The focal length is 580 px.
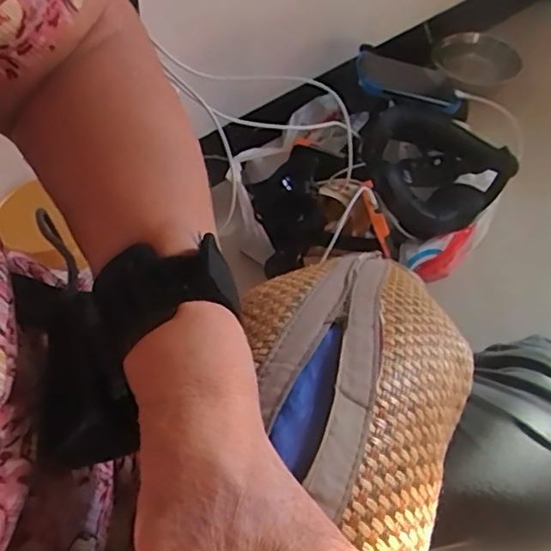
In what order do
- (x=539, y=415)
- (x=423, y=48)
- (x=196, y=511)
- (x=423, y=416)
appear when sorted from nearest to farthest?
1. (x=196, y=511)
2. (x=423, y=416)
3. (x=539, y=415)
4. (x=423, y=48)

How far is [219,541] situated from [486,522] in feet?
0.648

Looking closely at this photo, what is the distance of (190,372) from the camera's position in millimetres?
184

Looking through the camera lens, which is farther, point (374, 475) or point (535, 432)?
point (535, 432)

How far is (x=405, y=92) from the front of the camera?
0.792 metres

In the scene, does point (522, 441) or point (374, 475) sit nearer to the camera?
point (374, 475)

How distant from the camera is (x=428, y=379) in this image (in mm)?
265

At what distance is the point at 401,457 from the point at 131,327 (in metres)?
0.119

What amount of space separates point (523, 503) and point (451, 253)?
0.508 metres

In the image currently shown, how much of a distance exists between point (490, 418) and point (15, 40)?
0.911ft

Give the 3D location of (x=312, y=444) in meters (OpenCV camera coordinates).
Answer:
(0.015, 0.066, 0.227)

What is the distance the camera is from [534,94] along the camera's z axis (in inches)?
42.91

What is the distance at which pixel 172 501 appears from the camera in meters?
0.159

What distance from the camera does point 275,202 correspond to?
0.695m

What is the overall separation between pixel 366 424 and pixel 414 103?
0.660 m

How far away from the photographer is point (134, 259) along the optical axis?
215 millimetres

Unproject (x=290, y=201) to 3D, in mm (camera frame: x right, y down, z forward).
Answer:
(18, -88, 686)

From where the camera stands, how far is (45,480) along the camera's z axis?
223mm

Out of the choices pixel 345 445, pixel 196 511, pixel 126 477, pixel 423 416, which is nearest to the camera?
pixel 196 511

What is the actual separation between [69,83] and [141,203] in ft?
0.194

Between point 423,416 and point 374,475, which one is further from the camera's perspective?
point 423,416

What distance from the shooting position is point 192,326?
0.194 metres

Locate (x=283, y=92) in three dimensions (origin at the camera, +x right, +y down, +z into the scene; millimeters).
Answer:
(12, -268, 849)
